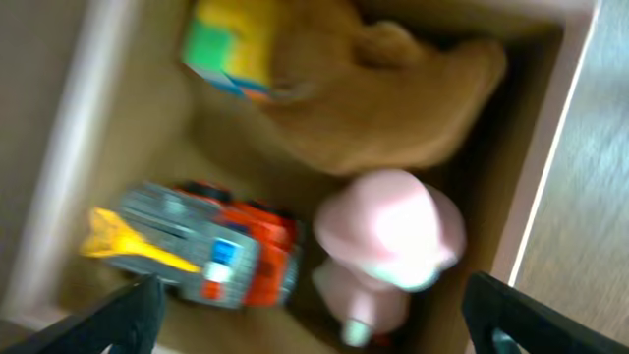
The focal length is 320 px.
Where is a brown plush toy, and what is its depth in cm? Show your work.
Pixel: (376, 106)
Edge pixels: (271, 68), (473, 124)
Span in pixels = √((473 - 271)² + (124 - 68)²) = 210 px
Physical span ≈ 10.5 cm
Distance from the camera = focal length × physical span / span in pixels = 320 × 10.5 / 210 = 16.0 cm
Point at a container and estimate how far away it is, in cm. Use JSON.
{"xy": [151, 127], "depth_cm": 18.6}
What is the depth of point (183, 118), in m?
0.22
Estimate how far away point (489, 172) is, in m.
0.16
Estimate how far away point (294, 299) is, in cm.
22.2
